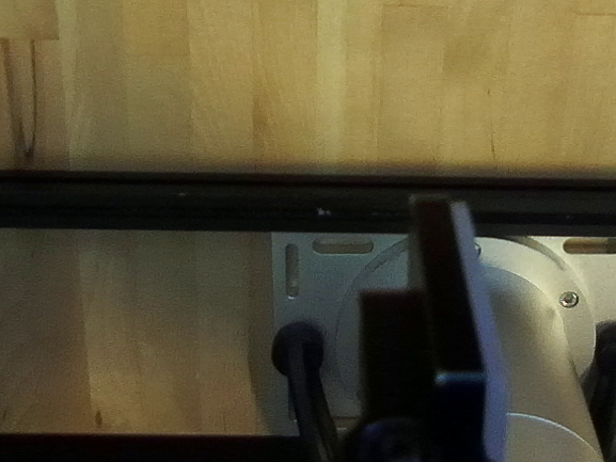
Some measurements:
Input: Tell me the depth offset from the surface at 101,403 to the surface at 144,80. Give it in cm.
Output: roughly -12.8 cm
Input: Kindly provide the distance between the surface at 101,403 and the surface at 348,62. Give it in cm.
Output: roughly 25.7 cm
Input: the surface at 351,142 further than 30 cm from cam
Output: yes
